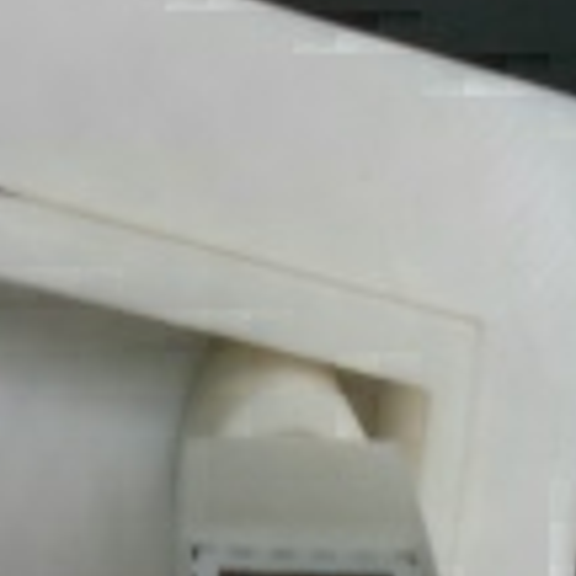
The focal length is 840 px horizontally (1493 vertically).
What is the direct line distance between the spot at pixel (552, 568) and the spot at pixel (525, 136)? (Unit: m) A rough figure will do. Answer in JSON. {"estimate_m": 0.04}
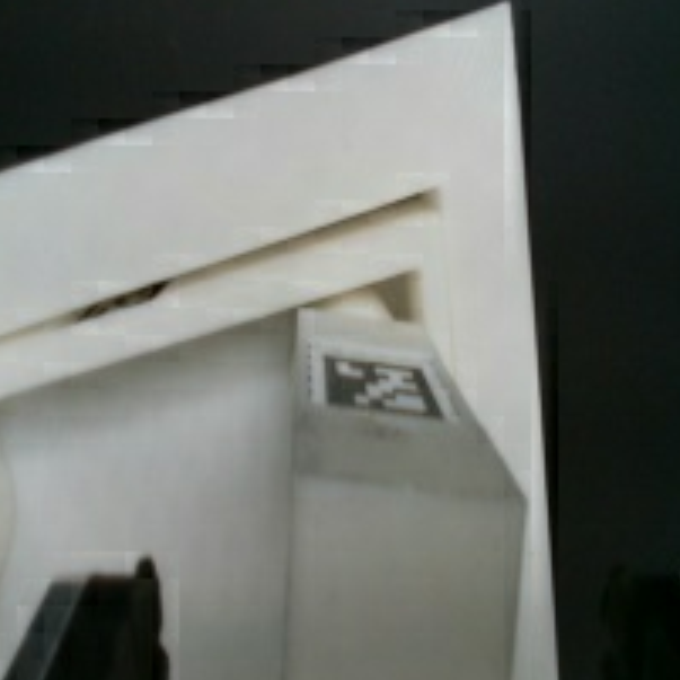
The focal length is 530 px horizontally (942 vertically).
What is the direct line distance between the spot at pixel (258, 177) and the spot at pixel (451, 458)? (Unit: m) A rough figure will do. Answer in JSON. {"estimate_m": 0.06}
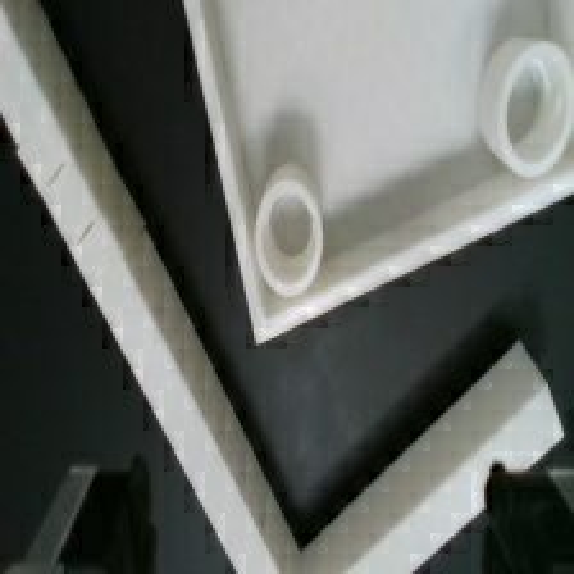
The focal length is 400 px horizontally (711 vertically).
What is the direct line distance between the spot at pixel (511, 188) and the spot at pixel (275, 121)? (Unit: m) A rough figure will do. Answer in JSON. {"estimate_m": 0.12}
